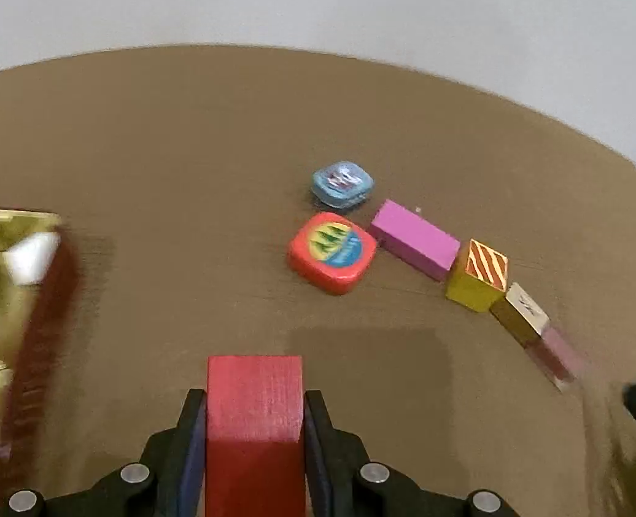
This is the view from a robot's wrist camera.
The camera sees the yellow-blue label at pixel (333, 254) at a depth of 23 cm.
Checking the red rectangular wooden block at pixel (256, 441) against the small blue rounded tin at pixel (343, 183), the one with less depth is the red rectangular wooden block.
The distance between the lens and the magenta rectangular block at pixel (415, 239) is 25 cm.
Relative to the camera, pixel (424, 150) sits at a depth of 33 cm.
